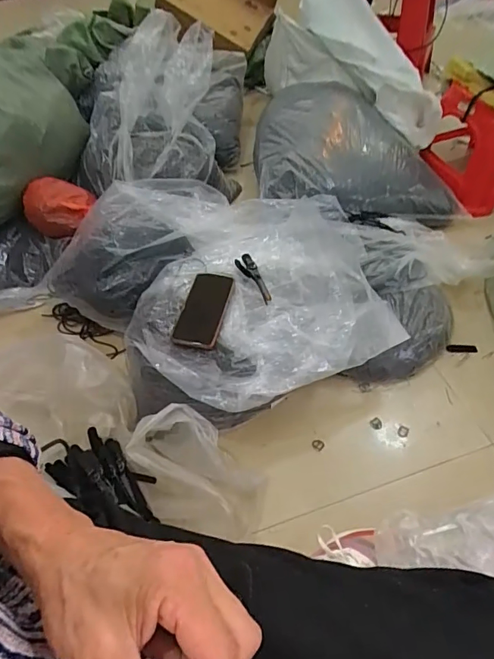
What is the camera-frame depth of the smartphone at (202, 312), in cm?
79.5
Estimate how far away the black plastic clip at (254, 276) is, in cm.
85.4
